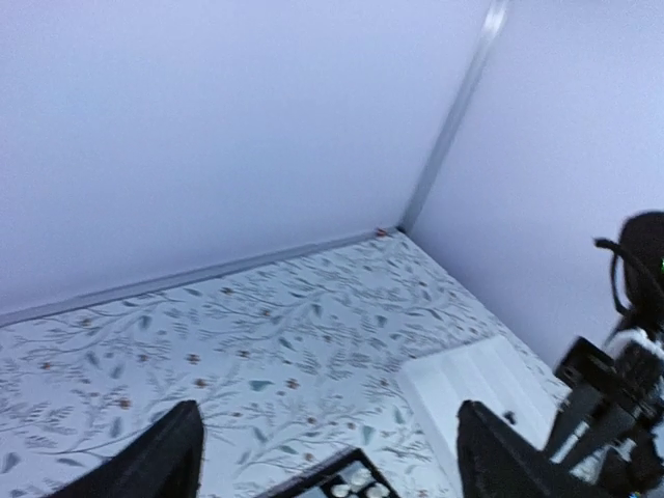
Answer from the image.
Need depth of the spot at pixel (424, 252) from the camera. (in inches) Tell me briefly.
36.2 inches, roughly.
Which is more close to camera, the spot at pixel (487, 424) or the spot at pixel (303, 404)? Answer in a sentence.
The spot at pixel (487, 424) is closest.
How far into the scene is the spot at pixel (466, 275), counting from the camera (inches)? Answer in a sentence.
It's roughly 32.7 inches from the lens.
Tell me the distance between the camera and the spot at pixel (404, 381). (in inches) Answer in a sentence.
It's roughly 20.2 inches from the lens.
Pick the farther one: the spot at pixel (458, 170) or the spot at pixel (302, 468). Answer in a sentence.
That's the spot at pixel (458, 170).
